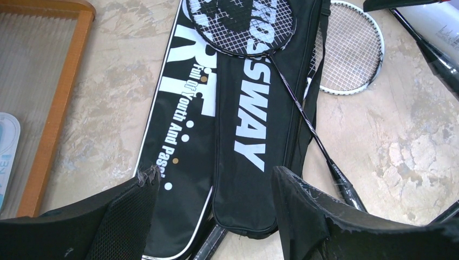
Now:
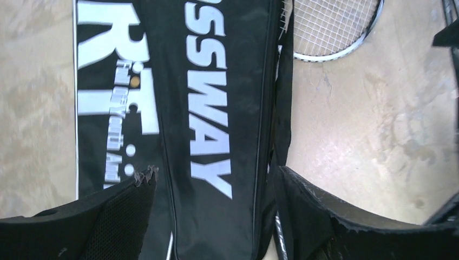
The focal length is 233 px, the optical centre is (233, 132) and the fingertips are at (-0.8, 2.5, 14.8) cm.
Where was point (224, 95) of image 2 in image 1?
[266, 100]
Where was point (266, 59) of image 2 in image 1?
[298, 83]
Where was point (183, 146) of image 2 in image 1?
[231, 128]
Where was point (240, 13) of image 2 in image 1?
[283, 51]
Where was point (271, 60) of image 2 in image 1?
[302, 84]
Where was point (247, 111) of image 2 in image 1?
[281, 114]
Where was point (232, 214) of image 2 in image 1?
[262, 184]
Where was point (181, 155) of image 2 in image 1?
[228, 134]
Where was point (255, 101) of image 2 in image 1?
[287, 109]
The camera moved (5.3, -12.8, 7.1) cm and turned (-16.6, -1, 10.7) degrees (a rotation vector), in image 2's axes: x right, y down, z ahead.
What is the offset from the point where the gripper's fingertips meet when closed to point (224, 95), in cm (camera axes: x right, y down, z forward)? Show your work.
Same point in image 1: (266, 100)
Lens distortion: small
Without the rotation = (266, 100) rotated by (16.6, 1, -10.7) degrees = (260, 20)
Disparity in y = 20 - 95 = -75 px
Pixels from centre = 20 - 132 = -112 px
Depth = (focal length × move down - pixels from centre × move ahead) / disparity = (233 × (-12.8) - (-112) × 7.1) / (-75) = (-2982.4 - (-795.2)) / (-75) = -2187.2 / (-75) = 29.2 cm
Right of the camera = (x - centre x) × depth / focal length = (224 - 233) × 29.2 / 233 = -1.1 cm
Down from the camera = (y - centre y) × depth / focal length = (95 - 132) × 29.2 / 233 = -4.6 cm
Offset = (right, down, depth) - fingertips = (-1.1, -4.6, 29.2) - (-0.8, 2.5, 14.8) = (-0.3, -7.1, 14.4) cm
Would closing now pinch that exact spot? no
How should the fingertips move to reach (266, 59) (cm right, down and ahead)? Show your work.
Same point in image 1: (298, 83)
Lens distortion: small
Without the rotation = (298, 83) rotated by (16.6, 1, -10.7) degrees = (292, -8)
Disparity in y = -8 - 59 = -67 px
Pixels from centre = -8 - 132 = -140 px
Depth = (focal length × move down - pixels from centre × move ahead) / disparity = (233 × (-12.8) - (-140) × 7.1) / (-67) = (-2982.4 - (-994)) / (-67) = -1988.4 / (-67) = 29.7 cm
Right of the camera = (x - centre x) × depth / focal length = (266 - 233) × 29.7 / 233 = 4.2 cm
Down from the camera = (y - centre y) × depth / focal length = (59 - 132) × 29.7 / 233 = -9.3 cm
Offset = (right, down, depth) - fingertips = (4.2, -9.3, 29.7) - (-0.8, 2.5, 14.8) = (5.0, -11.8, 14.9) cm
Would closing now pinch that exact spot? no
